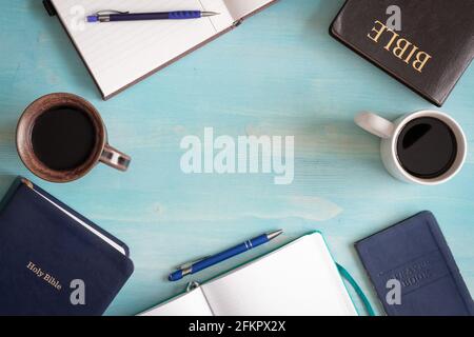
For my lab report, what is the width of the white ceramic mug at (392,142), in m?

I'd estimate 0.074 m.

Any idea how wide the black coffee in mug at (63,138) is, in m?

It's about 0.066 m across.

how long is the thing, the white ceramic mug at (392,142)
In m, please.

close to 0.117 m

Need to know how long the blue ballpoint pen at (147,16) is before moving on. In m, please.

Looks like 0.138 m.

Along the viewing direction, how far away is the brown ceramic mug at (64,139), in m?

0.758 m.

